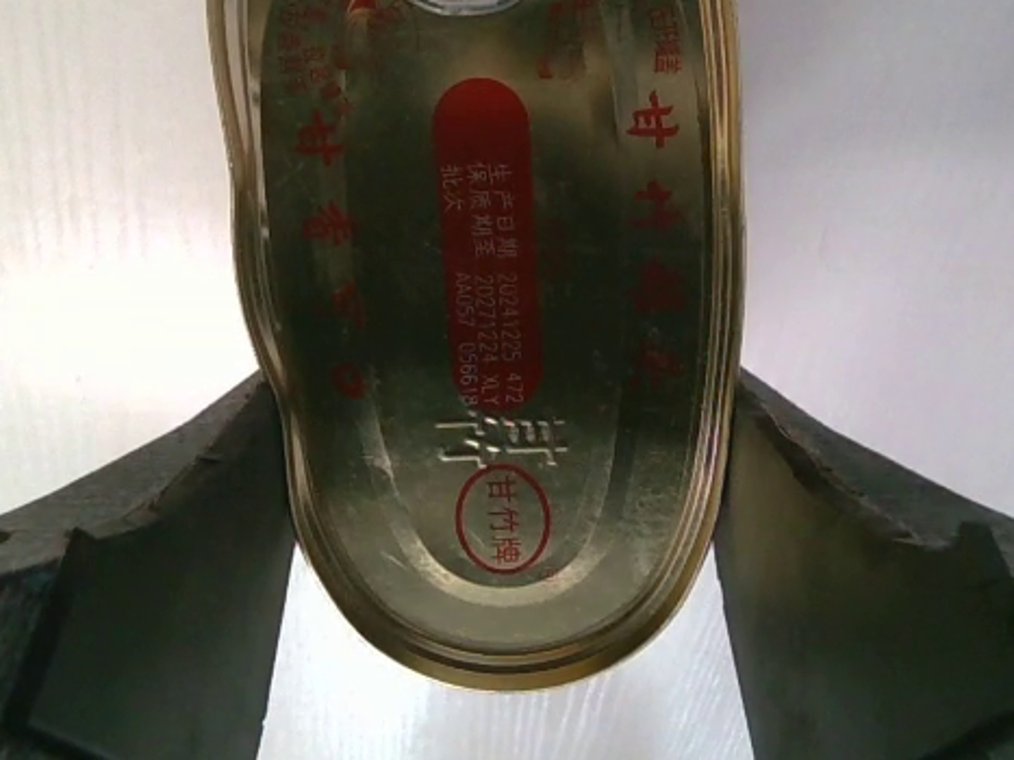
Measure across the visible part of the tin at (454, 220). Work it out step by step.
True span ~ 6.9 cm
Opposite edges: (235, 229), (741, 210)
Span in the image = sqrt((741 - 235)**2 + (229 - 210)**2) = 506 px
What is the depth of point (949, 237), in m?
0.181
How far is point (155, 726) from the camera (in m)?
0.077
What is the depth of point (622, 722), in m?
0.256
